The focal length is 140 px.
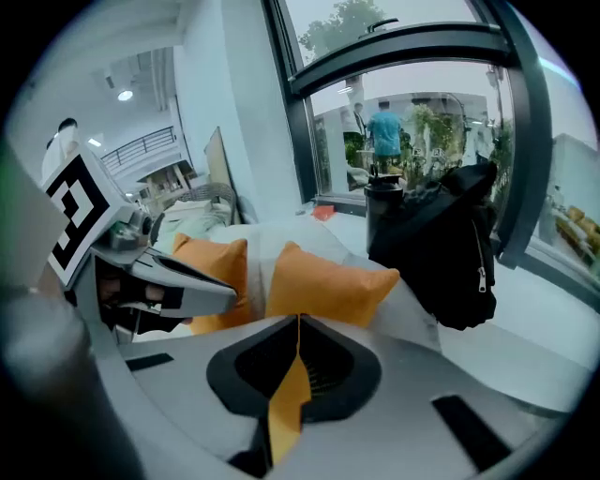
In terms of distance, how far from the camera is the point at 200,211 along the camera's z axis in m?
0.591

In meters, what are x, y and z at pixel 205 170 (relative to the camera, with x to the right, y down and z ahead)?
(-1.063, -0.833, 1.312)

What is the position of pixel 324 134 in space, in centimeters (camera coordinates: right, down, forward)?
(14.3, -64.2, 70.1)

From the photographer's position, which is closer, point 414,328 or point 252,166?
point 414,328

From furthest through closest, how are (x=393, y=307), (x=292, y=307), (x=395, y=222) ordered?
(x=395, y=222) > (x=393, y=307) > (x=292, y=307)

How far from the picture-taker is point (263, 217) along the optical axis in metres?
0.682

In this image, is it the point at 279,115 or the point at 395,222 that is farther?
the point at 279,115

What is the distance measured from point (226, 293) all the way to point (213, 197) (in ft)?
2.723

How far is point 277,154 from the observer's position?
0.604 meters

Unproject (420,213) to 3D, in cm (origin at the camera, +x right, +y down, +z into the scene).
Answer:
(22.9, -5.9, 21.9)

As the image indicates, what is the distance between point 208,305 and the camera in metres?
0.106

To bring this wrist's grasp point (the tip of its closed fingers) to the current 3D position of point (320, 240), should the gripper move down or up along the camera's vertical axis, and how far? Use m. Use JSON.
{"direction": "up", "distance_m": 0.061}

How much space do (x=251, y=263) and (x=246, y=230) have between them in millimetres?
106

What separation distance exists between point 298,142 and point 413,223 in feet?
2.240

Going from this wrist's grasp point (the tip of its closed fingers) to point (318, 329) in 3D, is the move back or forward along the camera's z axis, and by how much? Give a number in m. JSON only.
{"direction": "back", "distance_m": 0.025}

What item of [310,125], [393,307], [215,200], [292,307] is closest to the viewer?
[292,307]

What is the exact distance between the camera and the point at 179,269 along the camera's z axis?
11.9 centimetres

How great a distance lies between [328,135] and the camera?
2.388 feet

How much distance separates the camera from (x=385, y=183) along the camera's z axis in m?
0.279

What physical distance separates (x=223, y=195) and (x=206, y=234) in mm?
346

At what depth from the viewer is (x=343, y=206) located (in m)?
0.662

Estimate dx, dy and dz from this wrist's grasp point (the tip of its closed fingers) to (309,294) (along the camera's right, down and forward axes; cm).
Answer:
(1.8, 0.4, 4.7)

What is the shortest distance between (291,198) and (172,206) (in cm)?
66.3

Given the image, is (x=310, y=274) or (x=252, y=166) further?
(x=252, y=166)

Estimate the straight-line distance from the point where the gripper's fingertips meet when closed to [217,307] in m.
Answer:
0.071

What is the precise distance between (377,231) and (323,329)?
0.933 feet

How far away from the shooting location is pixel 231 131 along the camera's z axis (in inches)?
20.97
